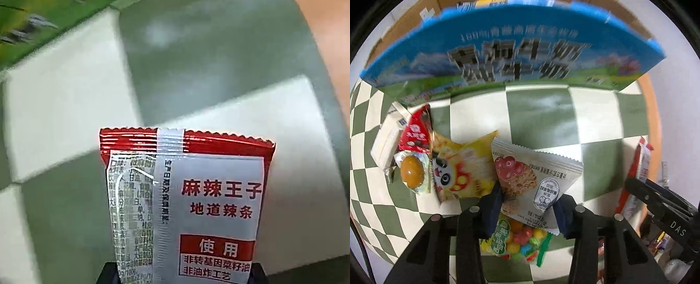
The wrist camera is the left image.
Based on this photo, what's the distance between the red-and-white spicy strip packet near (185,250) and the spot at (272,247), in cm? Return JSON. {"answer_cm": 3.1}
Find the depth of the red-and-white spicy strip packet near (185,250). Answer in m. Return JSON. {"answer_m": 0.102}
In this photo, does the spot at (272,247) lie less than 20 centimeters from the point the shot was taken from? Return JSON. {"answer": true}
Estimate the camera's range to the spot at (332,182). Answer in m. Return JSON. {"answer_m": 0.099}
